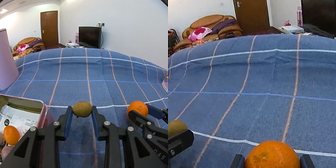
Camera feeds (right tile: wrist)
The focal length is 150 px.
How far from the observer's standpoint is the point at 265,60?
26.9 cm

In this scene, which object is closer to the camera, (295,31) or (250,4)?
(295,31)

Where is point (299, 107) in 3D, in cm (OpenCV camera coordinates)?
(6.3, 3.1, 19.4)

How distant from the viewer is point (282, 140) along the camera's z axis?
15.5cm

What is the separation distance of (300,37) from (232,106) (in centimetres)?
17.3

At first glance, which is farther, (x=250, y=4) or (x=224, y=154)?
(x=250, y=4)

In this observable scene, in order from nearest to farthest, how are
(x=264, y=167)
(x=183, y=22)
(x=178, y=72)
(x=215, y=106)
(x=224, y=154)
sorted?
(x=264, y=167)
(x=224, y=154)
(x=215, y=106)
(x=178, y=72)
(x=183, y=22)

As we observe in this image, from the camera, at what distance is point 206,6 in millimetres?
3607

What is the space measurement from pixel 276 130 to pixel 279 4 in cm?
359.0

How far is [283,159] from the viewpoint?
9.4 centimetres

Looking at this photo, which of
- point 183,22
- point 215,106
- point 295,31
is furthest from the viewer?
point 183,22

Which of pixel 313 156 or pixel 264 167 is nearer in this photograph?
pixel 264 167

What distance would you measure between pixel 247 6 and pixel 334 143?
4306mm

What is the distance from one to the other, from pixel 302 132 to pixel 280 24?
11.915ft

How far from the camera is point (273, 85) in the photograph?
24.4cm

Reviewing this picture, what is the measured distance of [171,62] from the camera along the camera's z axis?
41.4 cm

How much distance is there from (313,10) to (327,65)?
1.644m

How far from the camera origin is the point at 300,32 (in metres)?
1.803

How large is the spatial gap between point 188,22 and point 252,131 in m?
4.337

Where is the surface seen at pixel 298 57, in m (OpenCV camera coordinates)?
(0.077, -0.046, 0.248)

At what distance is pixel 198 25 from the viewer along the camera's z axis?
3.416 metres

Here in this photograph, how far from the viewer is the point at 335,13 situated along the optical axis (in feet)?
3.827

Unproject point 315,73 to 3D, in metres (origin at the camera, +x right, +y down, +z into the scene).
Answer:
(0.101, -0.019, 0.230)
